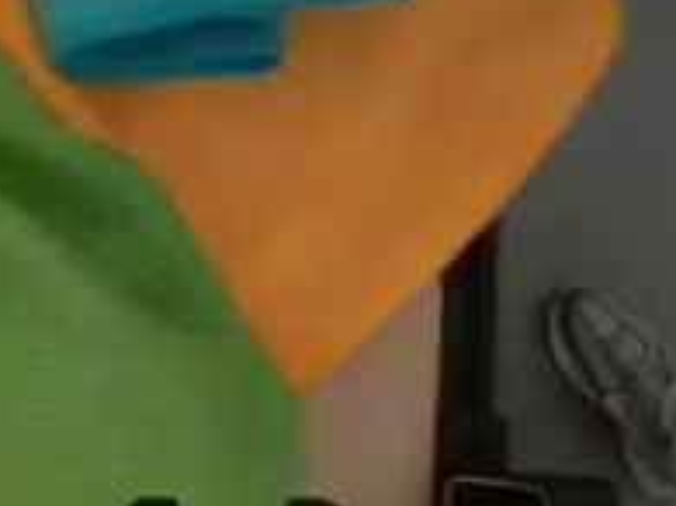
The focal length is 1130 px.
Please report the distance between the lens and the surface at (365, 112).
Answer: Approx. 347 millimetres.
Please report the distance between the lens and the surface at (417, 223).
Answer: Approx. 346 millimetres.
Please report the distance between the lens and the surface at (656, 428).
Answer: Approx. 1380 millimetres.
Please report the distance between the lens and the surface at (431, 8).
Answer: Approx. 361 millimetres.
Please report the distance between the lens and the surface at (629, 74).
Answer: Approx. 1504 millimetres.
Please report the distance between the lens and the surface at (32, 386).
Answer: Approx. 245 millimetres.
